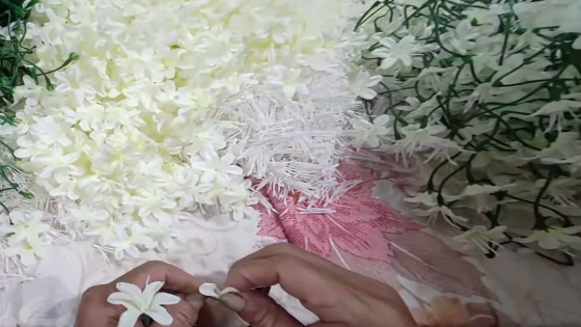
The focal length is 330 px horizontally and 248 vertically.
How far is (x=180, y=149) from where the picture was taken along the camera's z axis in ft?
0.824

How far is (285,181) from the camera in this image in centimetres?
29.2

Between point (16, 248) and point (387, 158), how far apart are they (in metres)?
0.323

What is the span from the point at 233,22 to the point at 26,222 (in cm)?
24.6

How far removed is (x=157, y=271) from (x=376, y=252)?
0.591ft

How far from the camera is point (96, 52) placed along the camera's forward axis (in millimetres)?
202

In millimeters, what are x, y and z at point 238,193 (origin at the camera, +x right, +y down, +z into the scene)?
(-33, 29, 257)

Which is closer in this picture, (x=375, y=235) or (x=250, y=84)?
(x=250, y=84)

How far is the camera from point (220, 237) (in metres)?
0.257

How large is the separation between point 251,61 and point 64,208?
0.206m

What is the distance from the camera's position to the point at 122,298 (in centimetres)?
14.1

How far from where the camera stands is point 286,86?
0.889ft

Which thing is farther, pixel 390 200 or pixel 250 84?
pixel 390 200

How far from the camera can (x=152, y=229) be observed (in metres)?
0.220

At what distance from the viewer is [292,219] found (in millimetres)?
285

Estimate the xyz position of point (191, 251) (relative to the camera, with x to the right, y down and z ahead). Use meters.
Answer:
(-0.063, 0.085, 0.238)

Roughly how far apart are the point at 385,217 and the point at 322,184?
0.057m

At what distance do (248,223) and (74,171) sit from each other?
0.143 m

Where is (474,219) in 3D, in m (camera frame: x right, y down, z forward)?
(0.124, 0.058, 0.354)

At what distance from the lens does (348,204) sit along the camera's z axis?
31.9 cm
